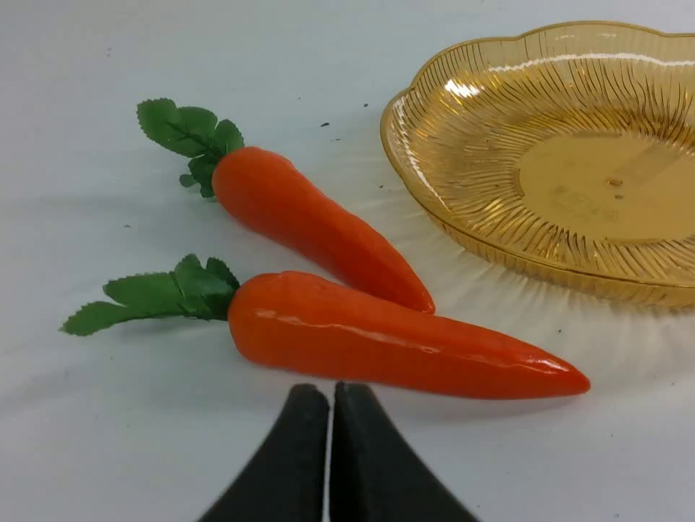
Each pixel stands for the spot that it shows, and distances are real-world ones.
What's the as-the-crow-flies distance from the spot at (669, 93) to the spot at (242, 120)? Approx. 26.5 centimetres.
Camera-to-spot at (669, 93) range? Approx. 39.8 centimetres.
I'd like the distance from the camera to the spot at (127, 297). Approx. 26.2 centimetres.
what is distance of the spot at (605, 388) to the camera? Approx. 27.0 centimetres.
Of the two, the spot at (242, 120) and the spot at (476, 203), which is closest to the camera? The spot at (476, 203).
